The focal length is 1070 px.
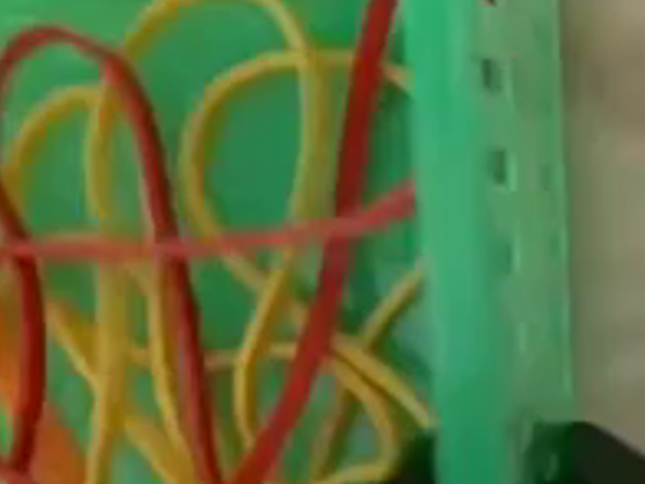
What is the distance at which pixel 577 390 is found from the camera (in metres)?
0.117

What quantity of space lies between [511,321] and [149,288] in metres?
0.074

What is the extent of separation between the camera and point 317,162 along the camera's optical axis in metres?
0.128

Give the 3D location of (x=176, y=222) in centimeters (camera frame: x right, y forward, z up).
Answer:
(-1.9, 14.3, 0.2)

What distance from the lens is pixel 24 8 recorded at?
15.6 centimetres

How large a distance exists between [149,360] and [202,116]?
0.032 metres

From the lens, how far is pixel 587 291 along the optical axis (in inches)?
4.56

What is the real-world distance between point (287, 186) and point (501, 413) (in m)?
0.068

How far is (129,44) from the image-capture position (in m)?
0.147

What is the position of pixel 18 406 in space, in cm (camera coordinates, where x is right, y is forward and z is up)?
(-4.2, 15.0, -2.3)

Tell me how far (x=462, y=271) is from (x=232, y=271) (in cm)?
6.9

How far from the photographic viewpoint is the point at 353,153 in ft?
0.407

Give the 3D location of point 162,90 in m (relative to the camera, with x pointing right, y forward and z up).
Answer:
(-0.021, 0.145, 0.020)

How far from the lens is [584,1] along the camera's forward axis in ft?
0.377

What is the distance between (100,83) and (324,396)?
5.4 centimetres

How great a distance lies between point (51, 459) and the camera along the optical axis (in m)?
0.151

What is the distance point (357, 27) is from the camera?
0.127 metres
